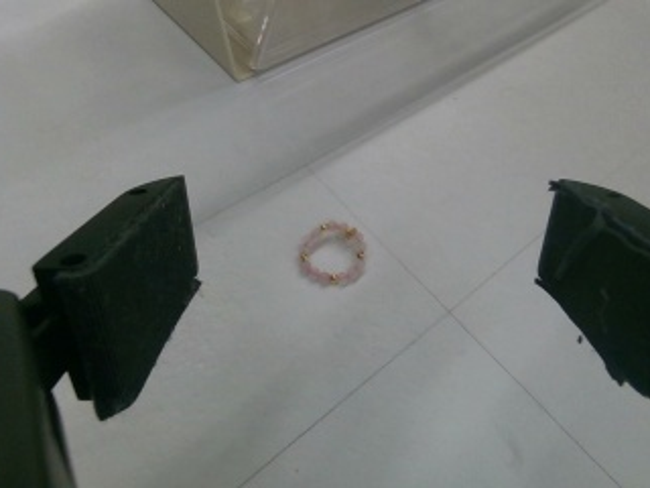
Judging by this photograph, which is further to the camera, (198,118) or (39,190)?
(198,118)

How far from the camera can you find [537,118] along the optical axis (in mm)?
227

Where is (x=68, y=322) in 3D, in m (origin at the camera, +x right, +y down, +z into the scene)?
(-0.040, 0.012, 0.070)

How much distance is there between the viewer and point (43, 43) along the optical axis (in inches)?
9.57

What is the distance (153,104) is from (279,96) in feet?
0.205

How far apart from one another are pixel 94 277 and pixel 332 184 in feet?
0.457

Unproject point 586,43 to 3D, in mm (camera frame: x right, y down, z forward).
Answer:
(162, -124, 266)

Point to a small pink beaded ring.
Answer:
(334, 253)

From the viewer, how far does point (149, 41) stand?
24.8 centimetres

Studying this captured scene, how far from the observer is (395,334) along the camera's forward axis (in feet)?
0.527

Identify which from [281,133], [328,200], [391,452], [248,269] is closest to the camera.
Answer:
[391,452]

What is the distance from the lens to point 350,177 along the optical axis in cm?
20.0

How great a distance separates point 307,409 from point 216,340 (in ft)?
0.132

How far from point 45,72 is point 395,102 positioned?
18.1cm

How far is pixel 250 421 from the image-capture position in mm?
143

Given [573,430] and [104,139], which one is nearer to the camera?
[573,430]

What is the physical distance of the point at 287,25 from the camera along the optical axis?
21.4 centimetres

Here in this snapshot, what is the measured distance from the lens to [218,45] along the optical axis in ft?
0.732
